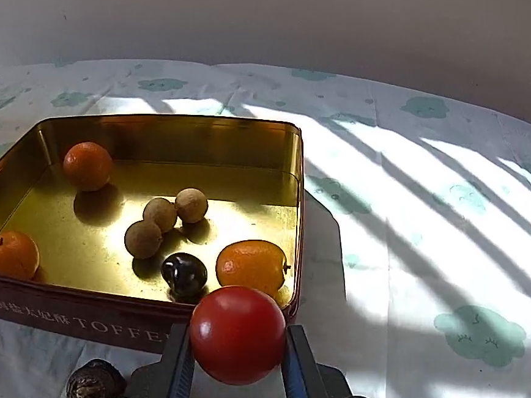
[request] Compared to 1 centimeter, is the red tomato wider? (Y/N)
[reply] Y
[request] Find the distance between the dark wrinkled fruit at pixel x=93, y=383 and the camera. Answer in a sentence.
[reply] Its depth is about 16.4 centimeters.
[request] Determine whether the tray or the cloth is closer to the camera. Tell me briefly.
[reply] The cloth.
